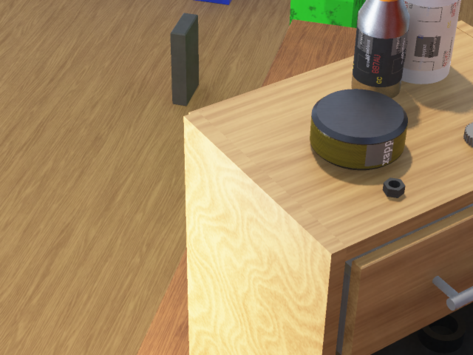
Distance from the nut at pixel (394, 188) to the spot at pixel (379, 264) (m)? Leave out the unit.
0.07

Which of the can at pixel (358, 129) or the spot at pixel (97, 285) is the shorter distance from the camera?
can at pixel (358, 129)

Roughly how far is the can at pixel (358, 129) from the spot at pixel (97, 285) in the actual scene (m)? Leave out the unit.
1.91

